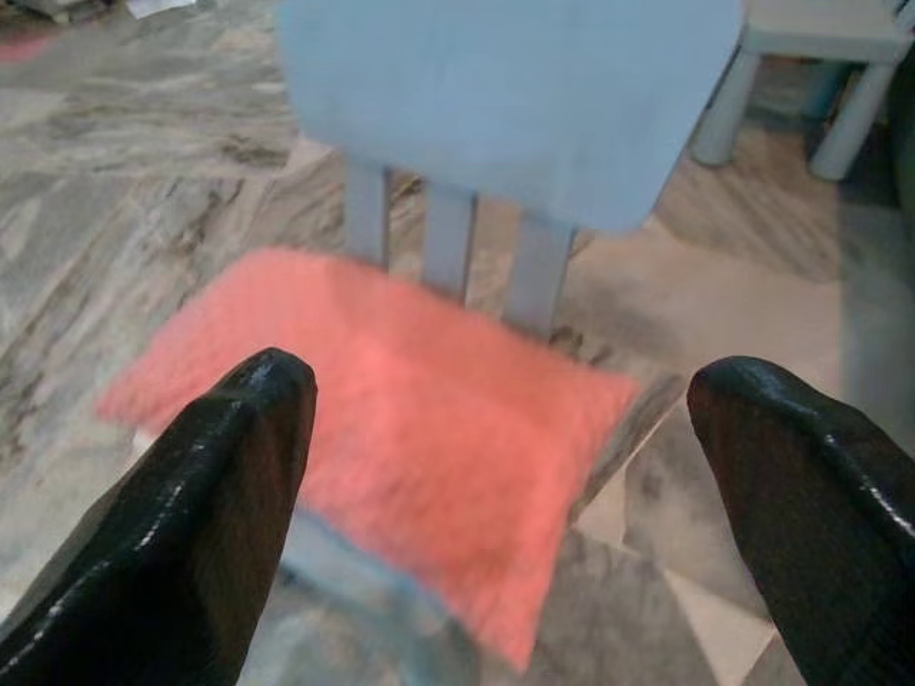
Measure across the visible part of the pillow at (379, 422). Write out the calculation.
Real size ≈ 20.3 cm
Opposite edges: (323, 515), (451, 304)
Size in the image = √((451 − 323)² + (515 − 304)²) = 247 px
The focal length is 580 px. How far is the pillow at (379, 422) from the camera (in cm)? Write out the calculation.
Depth = focal length × real size / size in the image = 580 × 20.3 / 247 = 47.7 cm
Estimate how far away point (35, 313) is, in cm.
102.0
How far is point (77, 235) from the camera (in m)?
1.143
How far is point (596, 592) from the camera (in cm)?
72.8
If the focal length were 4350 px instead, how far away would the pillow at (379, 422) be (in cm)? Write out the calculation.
Depth = focal length × real size / size in the image = 4350 × 20.3 / 247 = 357.5 cm
